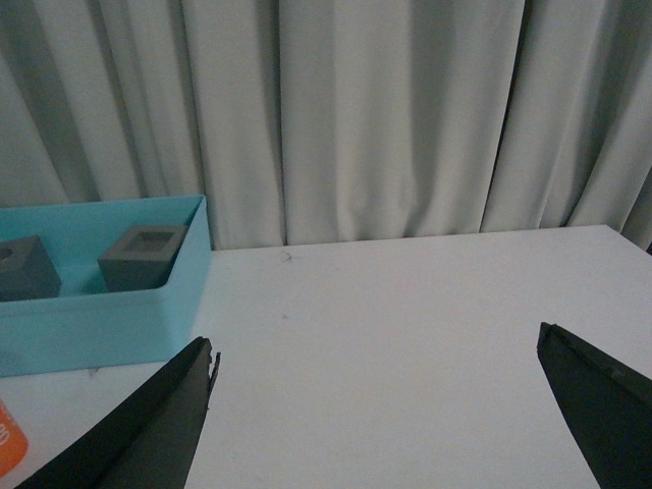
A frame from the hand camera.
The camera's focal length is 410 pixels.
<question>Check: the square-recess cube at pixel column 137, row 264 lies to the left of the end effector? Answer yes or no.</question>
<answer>Yes</answer>
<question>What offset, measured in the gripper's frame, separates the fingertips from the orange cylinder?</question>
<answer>Left by 276 millimeters, down by 256 millimeters and forward by 140 millimeters</answer>
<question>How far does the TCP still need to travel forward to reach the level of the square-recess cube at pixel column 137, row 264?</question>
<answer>Approximately 328 millimeters</answer>
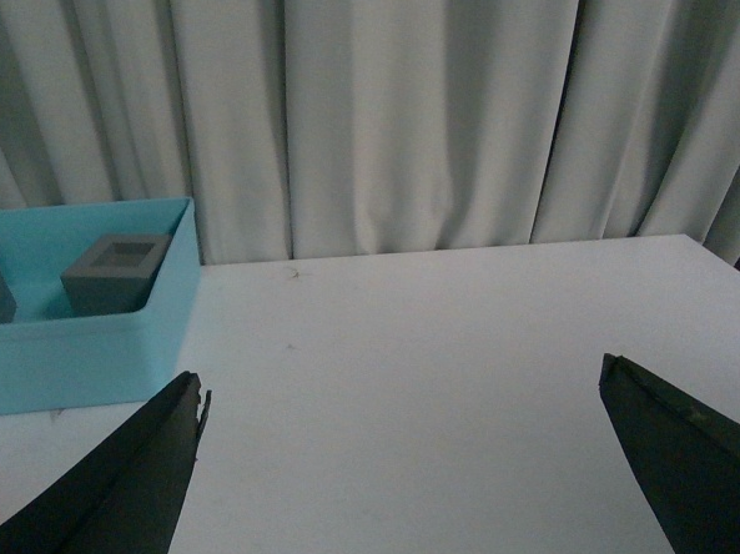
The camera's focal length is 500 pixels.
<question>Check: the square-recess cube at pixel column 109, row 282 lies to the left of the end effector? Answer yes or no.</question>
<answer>Yes</answer>
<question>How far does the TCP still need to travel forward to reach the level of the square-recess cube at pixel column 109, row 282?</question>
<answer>Approximately 327 millimeters</answer>
